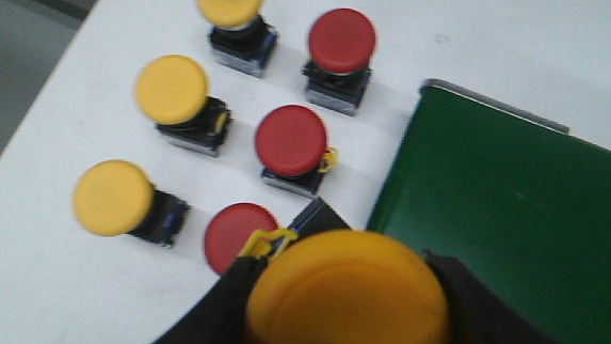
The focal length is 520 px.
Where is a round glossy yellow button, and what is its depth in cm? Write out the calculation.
Pixel: (349, 328)
Opposite edges: (246, 339), (449, 339)
Apparent size = 449 - 246 = 203 px
True size ≈ 3.7 cm
Distance from the camera = focal length · true size / apparent size = 520 · 3.7 / 203 = 9.5 cm
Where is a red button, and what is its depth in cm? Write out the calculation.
Pixel: (342, 37)
Opposite edges: (308, 41), (374, 41)
Apparent size = 374 - 308 = 66 px
True size ≈ 3.5 cm
Distance from the camera = focal length · true size / apparent size = 520 · 3.5 / 66 = 27.6 cm
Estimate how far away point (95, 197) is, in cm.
25.8
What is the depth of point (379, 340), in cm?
9.4
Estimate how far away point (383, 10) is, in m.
0.368
